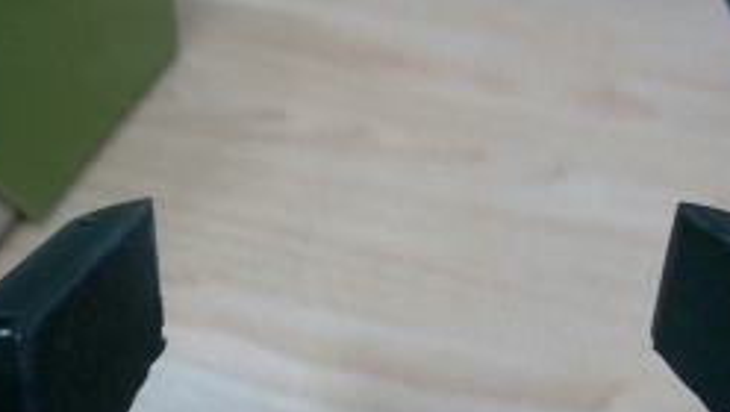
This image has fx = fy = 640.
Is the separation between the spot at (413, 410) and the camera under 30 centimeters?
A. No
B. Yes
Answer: B
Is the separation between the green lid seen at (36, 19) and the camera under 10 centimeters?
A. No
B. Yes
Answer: A
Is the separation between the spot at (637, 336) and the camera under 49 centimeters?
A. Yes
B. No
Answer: A
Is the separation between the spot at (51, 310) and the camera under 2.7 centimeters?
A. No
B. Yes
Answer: A
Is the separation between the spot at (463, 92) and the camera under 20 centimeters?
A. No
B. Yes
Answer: A
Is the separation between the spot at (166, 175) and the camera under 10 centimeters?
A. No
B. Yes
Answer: A
